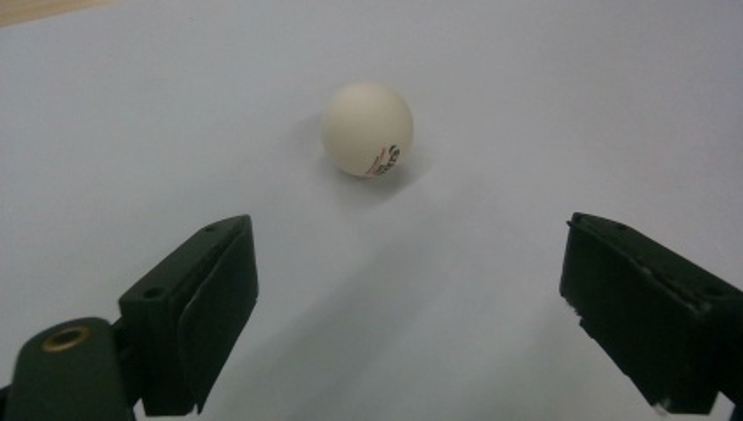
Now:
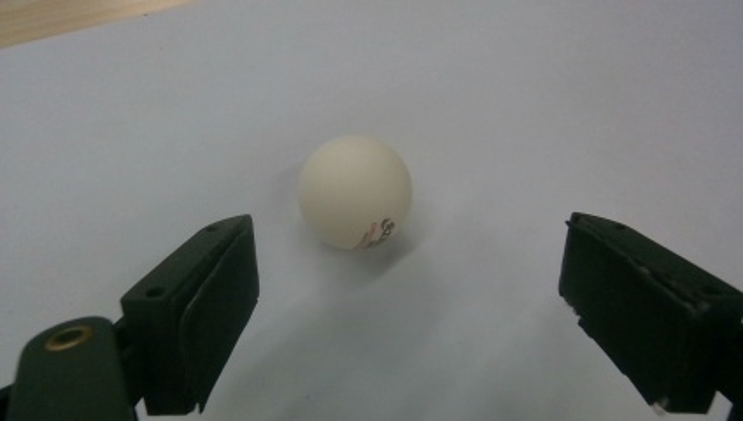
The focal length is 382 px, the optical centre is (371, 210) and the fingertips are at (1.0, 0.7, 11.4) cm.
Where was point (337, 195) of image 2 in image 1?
[353, 127]
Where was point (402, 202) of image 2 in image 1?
[405, 134]
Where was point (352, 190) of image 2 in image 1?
[366, 123]
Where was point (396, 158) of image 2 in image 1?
[401, 100]
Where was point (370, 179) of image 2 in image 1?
[380, 114]
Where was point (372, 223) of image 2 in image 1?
[382, 148]
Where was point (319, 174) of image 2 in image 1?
[337, 113]
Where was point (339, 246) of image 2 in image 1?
[353, 172]
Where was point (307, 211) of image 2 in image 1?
[328, 142]
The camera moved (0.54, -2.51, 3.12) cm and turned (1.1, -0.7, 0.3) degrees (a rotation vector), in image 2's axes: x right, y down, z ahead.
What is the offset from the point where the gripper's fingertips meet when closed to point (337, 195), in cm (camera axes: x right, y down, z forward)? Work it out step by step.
In image 1: (353, 127)
Lens distortion: small
Without the rotation = (353, 127) rotated by (-1.1, 0.7, -0.3) degrees = (357, 135)
Parallax in y = 135 - 195 = -60 px
Pixels from centre = 135 - 210 = -75 px
Depth = (focal length × move down - pixels from centre × move ahead) / parallax = (382 × (-2.51) - (-75) × 3.12) / (-60) = (-958.82 - (-234)) / (-60) = -724.82 / (-60) = 12.1 cm
Right of the camera = (x - centre x) × depth / focal length = (337 - 371) × 12.1 / 382 = -1.1 cm
Down from the camera = (y - centre y) × depth / focal length = (195 - 210) × 12.1 / 382 = -0.5 cm
Offset = (right, down, depth) - fingertips = (-1.1, -0.5, 12.1) - (1.0, 0.7, 11.4) = (-2.1, -1.2, 0.7) cm
Between the fingers? maybe
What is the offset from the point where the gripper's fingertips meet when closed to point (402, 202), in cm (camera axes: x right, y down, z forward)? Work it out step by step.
In image 1: (405, 134)
Lens distortion: small
Without the rotation = (405, 134) rotated by (-1.1, 0.7, -0.3) degrees = (409, 141)
Parallax in y = 141 - 202 = -61 px
Pixels from centre = 141 - 210 = -69 px
Depth = (focal length × move down - pixels from centre × move ahead) / parallax = (382 × (-2.51) - (-69) × 3.12) / (-61) = (-958.82 - (-215.28)) / (-61) = -743.54 / (-61) = 12.2 cm
Right of the camera = (x - centre x) × depth / focal length = (402 - 371) × 12.2 / 382 = 1.0 cm
Down from the camera = (y - centre y) × depth / focal length = (202 - 210) × 12.2 / 382 = -0.3 cm
Offset = (right, down, depth) - fingertips = (1.0, -0.3, 12.2) - (1.0, 0.7, 11.4) = (0.0, -1.0, 0.8) cm
Between the fingers? maybe
